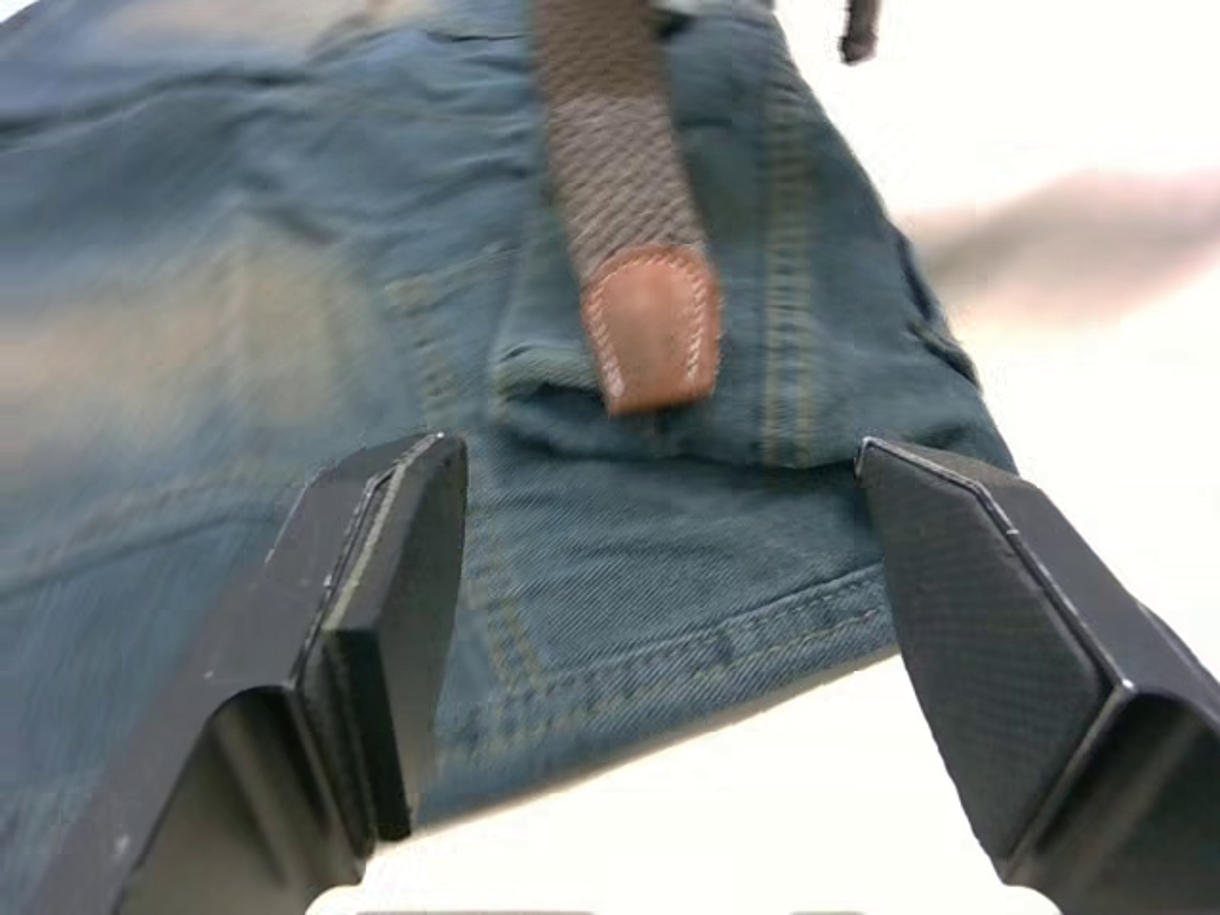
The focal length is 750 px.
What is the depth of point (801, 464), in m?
0.175
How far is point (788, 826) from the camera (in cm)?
14.2
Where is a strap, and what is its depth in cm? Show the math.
Pixel: (637, 243)
Edges: (561, 212), (688, 185)
Size in pixels = √((688 − 561)² + (212 − 185)²) = 130 px
Actual size ≈ 3.6 cm
Distance from the camera = focal length × actual size ÷ size in pixels = 750 × 3.6 ÷ 130 = 20.8 cm
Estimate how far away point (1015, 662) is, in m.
0.064
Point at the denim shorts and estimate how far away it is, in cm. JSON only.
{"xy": [286, 258], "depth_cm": 24.5}
